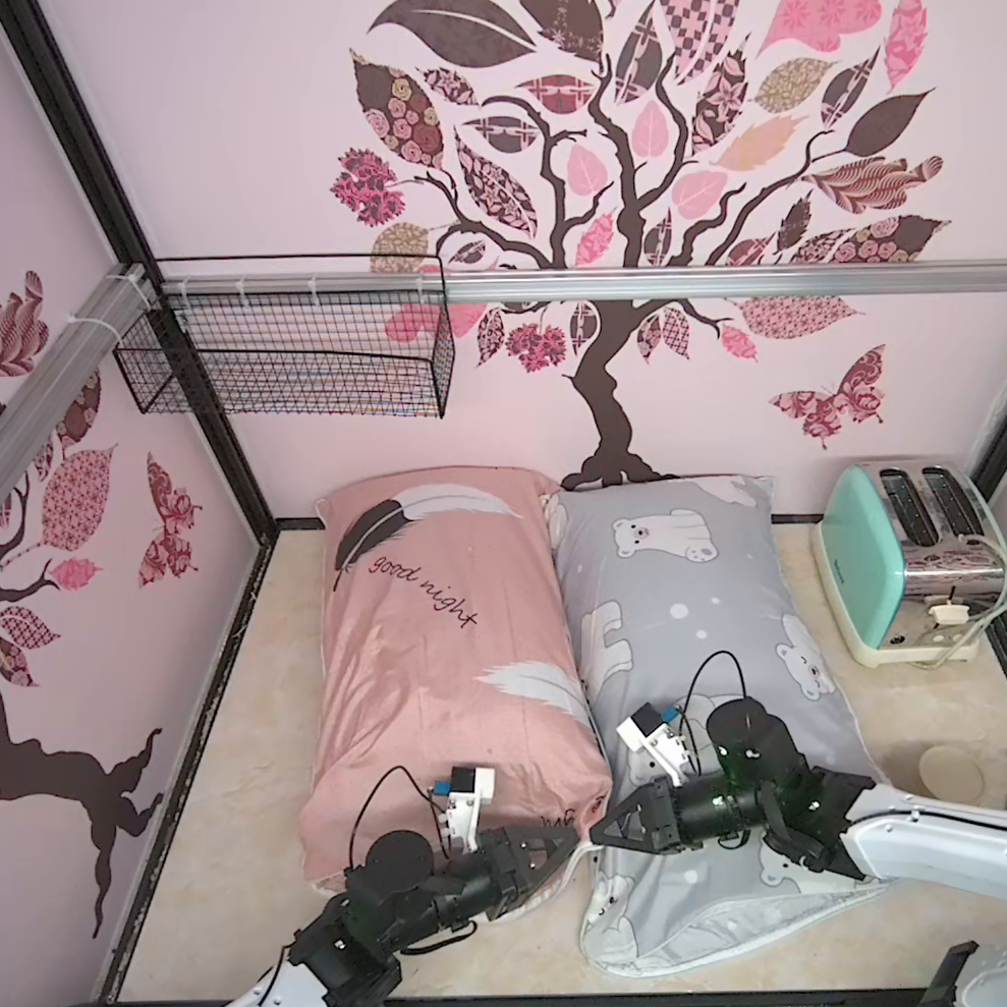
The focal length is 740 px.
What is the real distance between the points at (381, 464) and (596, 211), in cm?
52.8
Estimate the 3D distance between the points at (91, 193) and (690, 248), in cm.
70.1
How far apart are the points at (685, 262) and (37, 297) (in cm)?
73.4
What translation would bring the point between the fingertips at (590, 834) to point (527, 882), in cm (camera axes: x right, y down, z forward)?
-5.9, 2.7, -5.6
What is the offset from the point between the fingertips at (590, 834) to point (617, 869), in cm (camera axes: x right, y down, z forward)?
3.1, 6.2, 6.9
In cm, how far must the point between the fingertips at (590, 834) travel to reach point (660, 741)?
11.9
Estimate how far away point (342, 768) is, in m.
0.829
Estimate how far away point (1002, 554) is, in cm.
93.9
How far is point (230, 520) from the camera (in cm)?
119.2
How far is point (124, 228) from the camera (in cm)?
86.2
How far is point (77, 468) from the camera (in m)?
0.822
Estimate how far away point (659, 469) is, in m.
1.233
